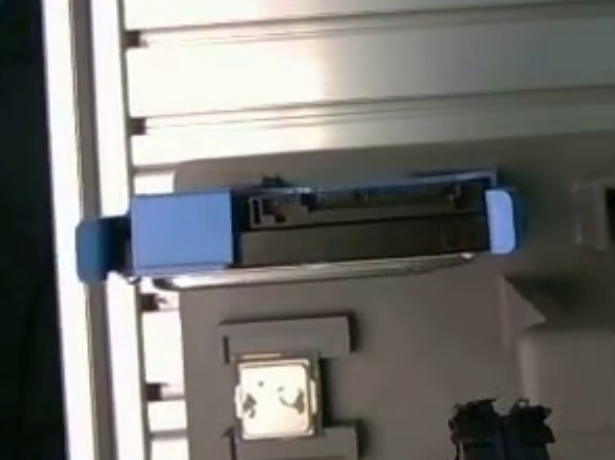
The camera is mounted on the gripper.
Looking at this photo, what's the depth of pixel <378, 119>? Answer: 369 millimeters
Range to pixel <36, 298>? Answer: 1260 millimeters
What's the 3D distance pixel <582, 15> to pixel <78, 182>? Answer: 239 millimeters
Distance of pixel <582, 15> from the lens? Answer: 353 millimeters
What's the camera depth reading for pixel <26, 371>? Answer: 1269 millimeters
